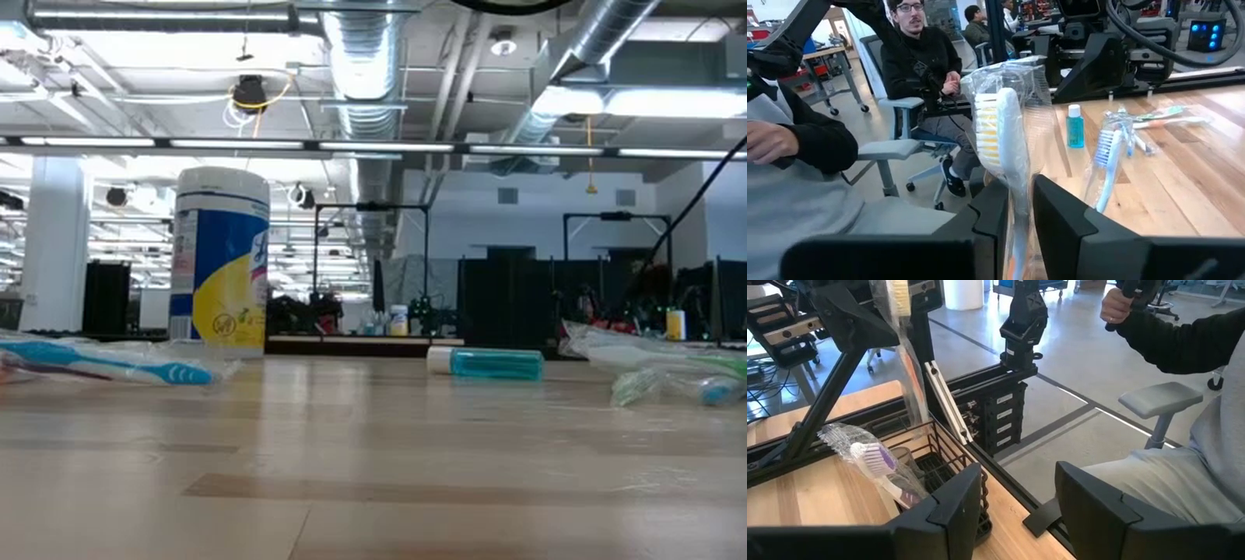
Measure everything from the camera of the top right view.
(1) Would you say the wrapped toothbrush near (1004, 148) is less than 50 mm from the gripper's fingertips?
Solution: Yes.
